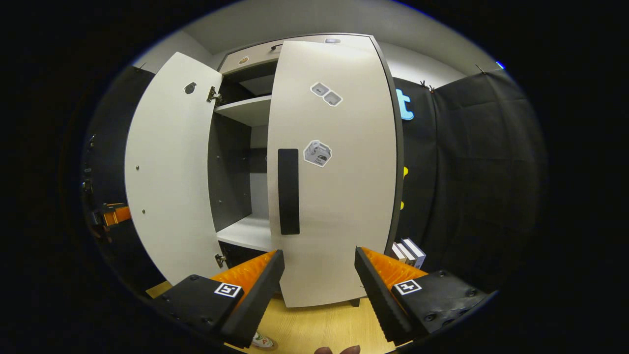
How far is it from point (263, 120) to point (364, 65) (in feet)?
1.440

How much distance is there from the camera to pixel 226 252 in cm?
44.6

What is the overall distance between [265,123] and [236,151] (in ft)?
0.586

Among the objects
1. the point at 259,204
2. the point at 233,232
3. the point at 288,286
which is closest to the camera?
the point at 288,286

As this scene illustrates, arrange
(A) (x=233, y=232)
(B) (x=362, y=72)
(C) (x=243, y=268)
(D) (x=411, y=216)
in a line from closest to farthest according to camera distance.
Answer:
(C) (x=243, y=268) → (B) (x=362, y=72) → (A) (x=233, y=232) → (D) (x=411, y=216)

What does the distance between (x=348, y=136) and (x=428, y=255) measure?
1180mm

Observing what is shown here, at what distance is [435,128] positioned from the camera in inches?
32.02

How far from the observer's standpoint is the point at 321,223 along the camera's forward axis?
0.306m

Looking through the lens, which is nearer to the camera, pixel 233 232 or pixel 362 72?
pixel 362 72

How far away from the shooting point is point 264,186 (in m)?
0.666

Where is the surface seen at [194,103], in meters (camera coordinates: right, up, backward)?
(-0.322, 0.234, -0.273)

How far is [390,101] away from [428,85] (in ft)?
3.703

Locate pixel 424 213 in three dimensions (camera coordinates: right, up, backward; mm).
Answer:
(764, -260, -883)

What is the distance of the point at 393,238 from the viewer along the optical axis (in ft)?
1.015

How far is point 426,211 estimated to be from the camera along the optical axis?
0.881 meters

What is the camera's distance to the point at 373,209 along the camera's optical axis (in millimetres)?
301

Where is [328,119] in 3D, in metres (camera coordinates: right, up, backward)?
(0.026, 0.135, -0.282)

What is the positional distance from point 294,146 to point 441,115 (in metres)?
1.130

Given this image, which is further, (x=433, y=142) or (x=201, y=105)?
(x=433, y=142)

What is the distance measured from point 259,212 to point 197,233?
36.6cm

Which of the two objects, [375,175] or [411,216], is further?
[411,216]

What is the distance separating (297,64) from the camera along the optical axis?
271 mm

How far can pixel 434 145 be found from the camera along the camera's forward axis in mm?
826
